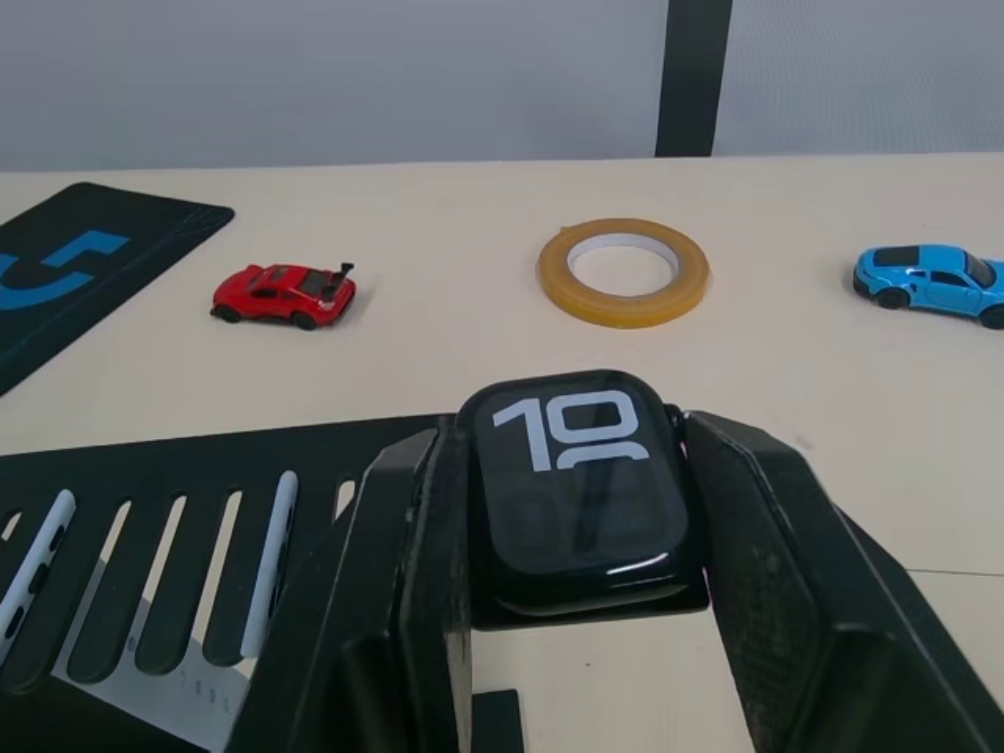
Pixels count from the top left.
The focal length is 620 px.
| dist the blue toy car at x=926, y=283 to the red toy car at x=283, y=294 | 41.0cm |
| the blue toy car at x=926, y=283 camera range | 37.7cm |
